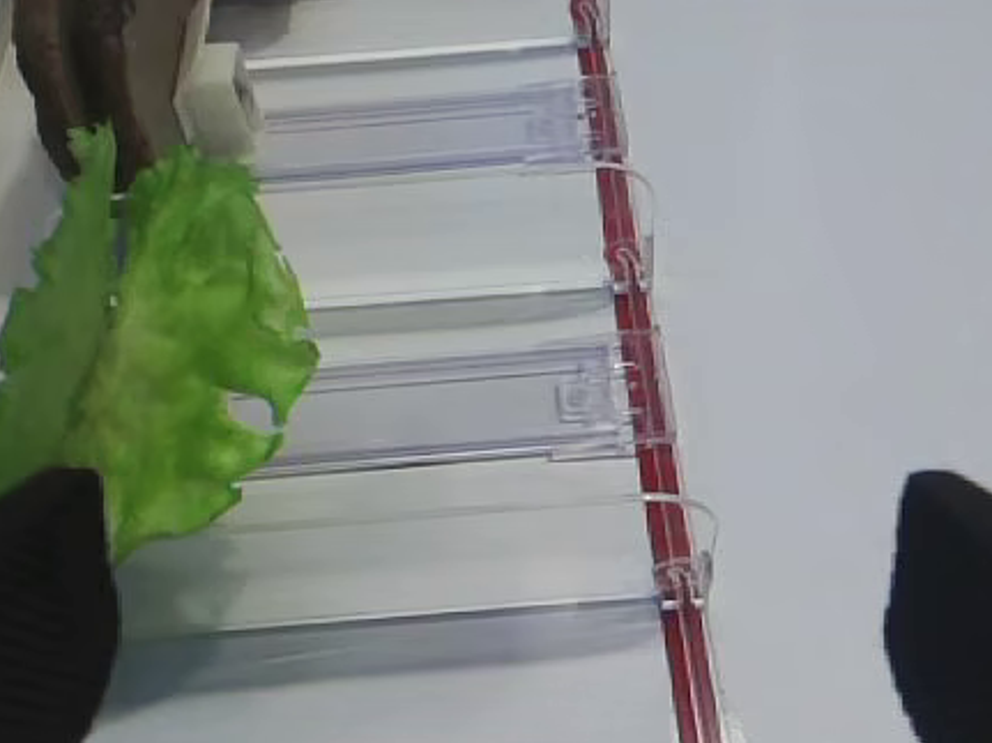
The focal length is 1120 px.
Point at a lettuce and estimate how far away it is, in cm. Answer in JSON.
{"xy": [123, 362], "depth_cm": 27.3}
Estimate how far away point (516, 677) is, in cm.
28.4
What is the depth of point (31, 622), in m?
0.102
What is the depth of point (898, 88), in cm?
40.5
